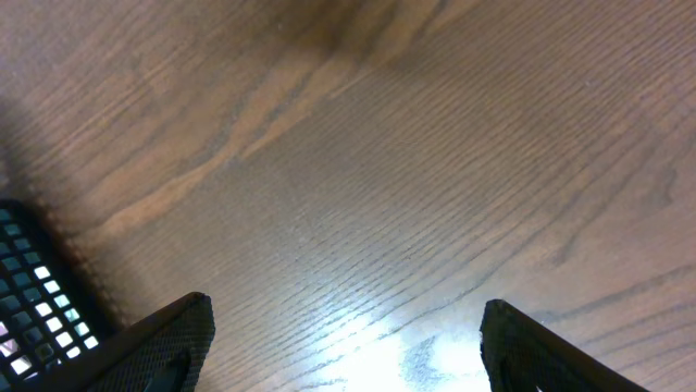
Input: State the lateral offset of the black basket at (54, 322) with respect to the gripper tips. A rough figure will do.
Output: left by 196 millimeters
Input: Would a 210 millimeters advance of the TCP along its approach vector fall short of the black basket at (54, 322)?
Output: no
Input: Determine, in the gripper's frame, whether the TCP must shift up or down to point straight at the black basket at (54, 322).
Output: down
